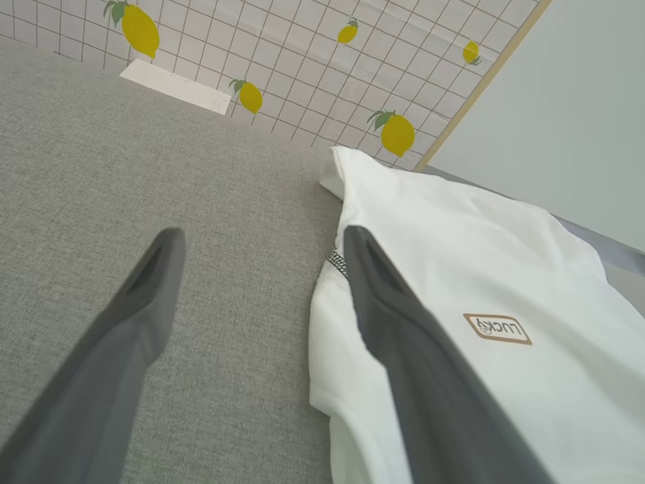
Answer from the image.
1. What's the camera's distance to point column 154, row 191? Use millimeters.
approximately 244 mm
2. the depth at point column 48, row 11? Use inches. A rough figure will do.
approximately 27 in
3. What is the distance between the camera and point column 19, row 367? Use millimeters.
approximately 146 mm
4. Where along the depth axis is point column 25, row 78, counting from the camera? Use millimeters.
approximately 267 mm
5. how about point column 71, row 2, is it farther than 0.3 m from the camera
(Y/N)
Y
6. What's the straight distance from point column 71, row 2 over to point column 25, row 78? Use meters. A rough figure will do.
approximately 0.58 m
